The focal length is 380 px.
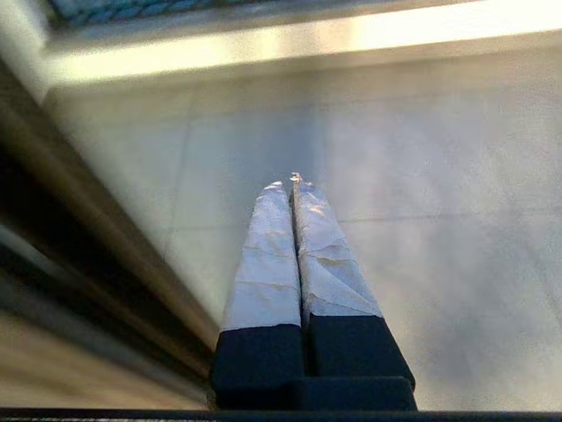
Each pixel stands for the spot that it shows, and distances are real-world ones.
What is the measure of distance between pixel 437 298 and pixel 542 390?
1.074 ft

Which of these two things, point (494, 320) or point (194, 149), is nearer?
point (494, 320)

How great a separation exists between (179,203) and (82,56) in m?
0.866

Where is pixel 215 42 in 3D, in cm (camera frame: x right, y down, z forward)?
(-28.7, -72.9, 162.4)

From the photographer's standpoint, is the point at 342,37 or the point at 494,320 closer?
the point at 494,320

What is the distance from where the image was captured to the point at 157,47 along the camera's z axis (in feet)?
5.336

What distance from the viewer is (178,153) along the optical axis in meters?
1.569

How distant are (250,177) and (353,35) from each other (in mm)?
773

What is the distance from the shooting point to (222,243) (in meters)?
1.334

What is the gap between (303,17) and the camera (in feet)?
5.143

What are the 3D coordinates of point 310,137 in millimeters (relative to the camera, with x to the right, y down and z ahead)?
(112, -295, 1539)

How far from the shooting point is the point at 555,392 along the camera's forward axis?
1.004m

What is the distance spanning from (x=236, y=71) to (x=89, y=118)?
73.3 centimetres

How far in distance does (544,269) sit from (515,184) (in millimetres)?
306

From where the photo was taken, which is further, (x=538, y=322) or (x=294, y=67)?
(x=294, y=67)

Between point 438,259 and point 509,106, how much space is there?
0.727 m

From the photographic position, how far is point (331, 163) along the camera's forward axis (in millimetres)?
1461

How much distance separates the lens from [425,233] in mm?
1276

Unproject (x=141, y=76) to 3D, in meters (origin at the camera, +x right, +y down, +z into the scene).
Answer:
(-0.668, -0.642, 1.763)

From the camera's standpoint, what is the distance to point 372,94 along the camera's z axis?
5.333ft

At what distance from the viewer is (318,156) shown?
1484 millimetres
